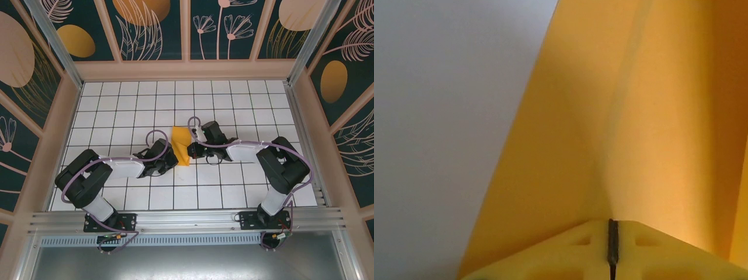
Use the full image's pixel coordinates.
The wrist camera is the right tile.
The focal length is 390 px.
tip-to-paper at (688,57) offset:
right 1.9 cm, up 3.7 cm, forward 2.7 cm
